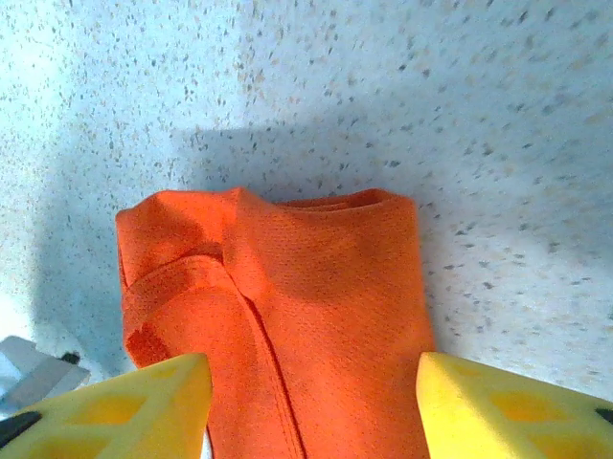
[request] what is distance between the t-shirt at (316, 287) and the point at (483, 344)
[reply] 0.065 metres.
[request] Where along the depth axis is the point at (328, 253), counting from the camera?
[reply] 0.113 metres.
[request] Is the distance from the camera to the point at (191, 316) smaller than the distance from the camera to the point at (483, 344)? True or false?
[reply] False.
[request] Give the depth of the t-shirt at (316, 287) relative to the camera.
[reply] 0.114 metres.
[request] Report the depth value at the point at (103, 116).
[reply] 0.222 metres.
[request] What's the as-the-crow-flies distance from the point at (328, 253) to the point at (103, 116)?
[reply] 0.184 metres.
[request] Identify whichever of the point at (78, 192) and the point at (199, 237) lies farther from the camera.
[reply] The point at (78, 192).
[request] How far away does the point at (180, 178) sit from the point where this was shot?
[reply] 0.197 metres.
